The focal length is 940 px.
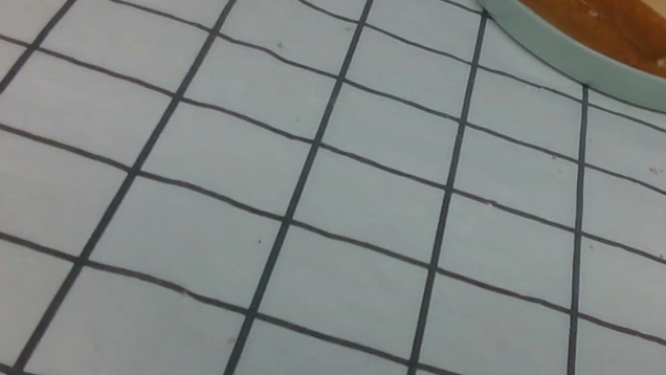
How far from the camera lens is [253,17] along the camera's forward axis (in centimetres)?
36.9

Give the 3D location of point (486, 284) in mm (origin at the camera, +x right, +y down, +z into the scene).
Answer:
(49, 31, 295)

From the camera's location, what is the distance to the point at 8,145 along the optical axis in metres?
0.291

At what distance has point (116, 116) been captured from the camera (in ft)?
1.022

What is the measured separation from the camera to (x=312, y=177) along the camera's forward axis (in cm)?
31.3

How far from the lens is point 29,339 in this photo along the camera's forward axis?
0.243 meters

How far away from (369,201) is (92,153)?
8.7cm

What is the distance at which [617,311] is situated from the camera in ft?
0.987

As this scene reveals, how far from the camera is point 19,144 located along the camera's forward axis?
0.293 meters

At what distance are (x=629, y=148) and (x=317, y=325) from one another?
0.168 m

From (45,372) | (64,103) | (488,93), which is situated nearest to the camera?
(45,372)

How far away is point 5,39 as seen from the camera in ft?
1.068

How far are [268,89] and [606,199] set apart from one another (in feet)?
0.423

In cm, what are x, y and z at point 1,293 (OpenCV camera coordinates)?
(-8.5, 2.8, 25.2)

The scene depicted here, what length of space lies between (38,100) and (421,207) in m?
0.125

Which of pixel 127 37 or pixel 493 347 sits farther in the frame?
pixel 127 37

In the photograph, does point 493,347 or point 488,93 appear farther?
point 488,93

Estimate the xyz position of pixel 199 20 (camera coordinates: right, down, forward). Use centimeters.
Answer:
(-4.8, -6.0, 35.9)

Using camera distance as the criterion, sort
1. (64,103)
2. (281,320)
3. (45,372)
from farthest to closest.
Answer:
1. (64,103)
2. (281,320)
3. (45,372)

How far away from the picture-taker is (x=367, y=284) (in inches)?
11.16

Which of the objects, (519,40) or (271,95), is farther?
(519,40)

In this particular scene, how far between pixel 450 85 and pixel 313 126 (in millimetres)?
68

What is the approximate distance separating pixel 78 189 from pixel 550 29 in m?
0.202
